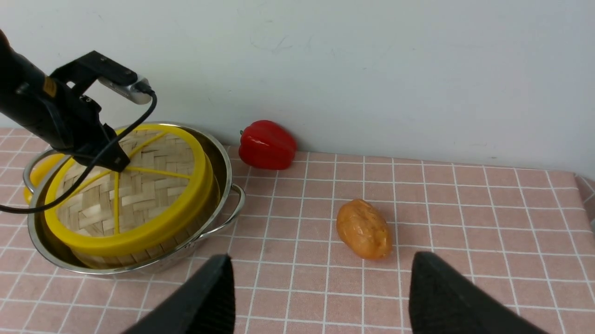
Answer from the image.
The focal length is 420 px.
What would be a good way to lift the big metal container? By its side handles
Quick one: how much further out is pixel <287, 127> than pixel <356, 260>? 127 millimeters
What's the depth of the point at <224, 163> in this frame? 634 millimeters
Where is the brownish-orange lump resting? The brownish-orange lump is on the tiled surface.
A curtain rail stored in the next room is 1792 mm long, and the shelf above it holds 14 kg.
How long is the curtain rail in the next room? The curtain rail is 1792 mm long.
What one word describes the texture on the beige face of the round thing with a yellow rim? Woven
